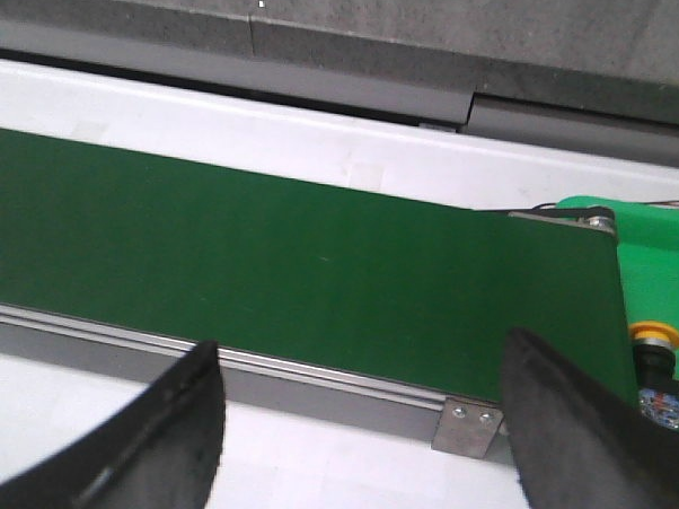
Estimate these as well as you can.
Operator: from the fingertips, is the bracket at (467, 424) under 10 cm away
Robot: No.
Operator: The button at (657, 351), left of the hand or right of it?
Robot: right
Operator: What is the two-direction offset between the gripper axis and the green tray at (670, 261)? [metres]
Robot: 0.262 to the right and 0.126 down
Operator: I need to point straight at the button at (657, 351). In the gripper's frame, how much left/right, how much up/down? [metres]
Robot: 0.200 to the right and 0.145 down
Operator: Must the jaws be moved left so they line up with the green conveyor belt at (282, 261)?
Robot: Yes.
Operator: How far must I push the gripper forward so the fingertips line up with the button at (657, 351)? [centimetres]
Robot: 23.3
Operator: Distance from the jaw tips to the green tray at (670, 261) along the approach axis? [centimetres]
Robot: 34.1
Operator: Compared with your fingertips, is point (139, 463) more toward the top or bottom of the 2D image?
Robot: Bottom.
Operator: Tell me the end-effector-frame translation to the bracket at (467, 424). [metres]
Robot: 0.061 to the right, 0.157 down and 0.172 forward
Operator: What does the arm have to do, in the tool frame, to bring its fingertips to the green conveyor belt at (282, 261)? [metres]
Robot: 0.056 to the left, 0.084 down and 0.245 forward
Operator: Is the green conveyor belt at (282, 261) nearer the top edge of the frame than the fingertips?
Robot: Yes.
